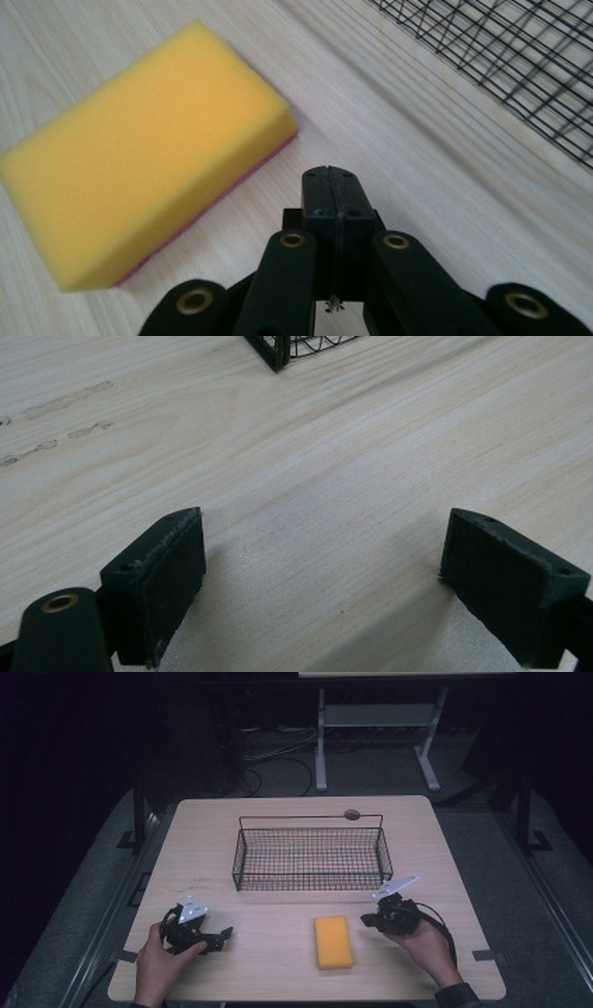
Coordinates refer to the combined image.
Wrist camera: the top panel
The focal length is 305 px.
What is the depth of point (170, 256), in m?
0.139
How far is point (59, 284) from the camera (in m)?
0.108
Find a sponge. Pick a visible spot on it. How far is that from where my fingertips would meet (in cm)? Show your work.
Where the fingertips would meet: pixel (320, 185), depth: about 11.2 cm
Sponge: pixel (148, 150), depth: about 12.4 cm
Forward = object depth - fingertip depth = 12.4 - 11.2 = 1.2 cm
Right of the fingertips: about -7.0 cm
Down from the fingertips: about -1.4 cm
Total distance = sqrt(forward^2 + right^2 + down^2) = sqrt(1.2^2 + (-7.0)^2 + (-1.4)^2) = 7.2 cm
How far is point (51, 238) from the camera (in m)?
0.114
